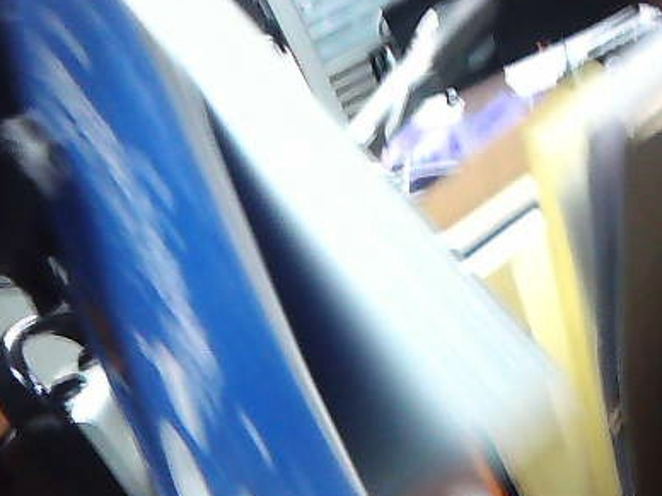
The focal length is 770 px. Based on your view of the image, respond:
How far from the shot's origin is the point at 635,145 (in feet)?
0.648

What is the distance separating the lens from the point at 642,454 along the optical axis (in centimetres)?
27.7

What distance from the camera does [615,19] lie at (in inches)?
42.81

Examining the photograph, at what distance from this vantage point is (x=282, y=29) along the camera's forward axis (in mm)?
2880

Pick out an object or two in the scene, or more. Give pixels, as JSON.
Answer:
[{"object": "blue book", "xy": [159, 276]}]

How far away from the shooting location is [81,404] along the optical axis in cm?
63.0

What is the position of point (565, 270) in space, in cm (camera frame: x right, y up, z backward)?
(7.4, -0.7, -24.2)

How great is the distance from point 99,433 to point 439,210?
347 millimetres

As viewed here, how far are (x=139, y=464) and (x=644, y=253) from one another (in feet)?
1.710

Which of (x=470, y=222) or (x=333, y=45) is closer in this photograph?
(x=470, y=222)

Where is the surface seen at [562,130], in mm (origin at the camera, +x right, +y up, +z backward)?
(65, 33, -217)

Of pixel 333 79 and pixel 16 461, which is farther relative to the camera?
pixel 333 79

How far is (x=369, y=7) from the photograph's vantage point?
112.40 inches

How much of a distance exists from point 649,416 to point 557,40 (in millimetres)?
932

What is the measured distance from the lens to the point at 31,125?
0.804 feet

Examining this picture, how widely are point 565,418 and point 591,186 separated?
0.420 feet

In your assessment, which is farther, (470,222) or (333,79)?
(333,79)

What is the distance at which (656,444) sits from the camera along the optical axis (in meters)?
0.281
